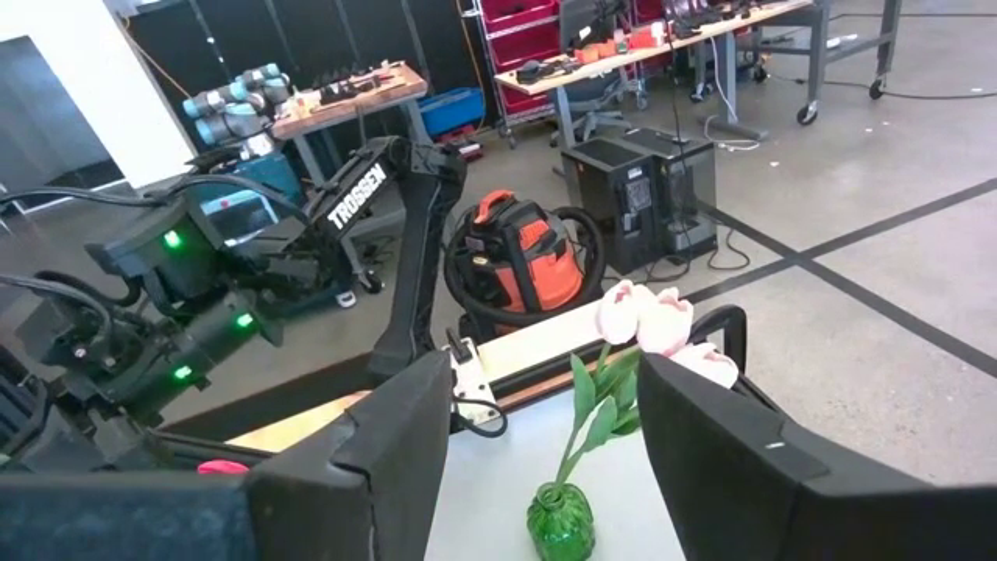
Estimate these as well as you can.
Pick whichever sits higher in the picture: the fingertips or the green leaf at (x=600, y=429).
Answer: the fingertips
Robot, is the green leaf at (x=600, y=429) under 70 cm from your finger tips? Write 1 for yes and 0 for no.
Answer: 1
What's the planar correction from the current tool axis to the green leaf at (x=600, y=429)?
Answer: right: 6.3 cm and down: 17.7 cm
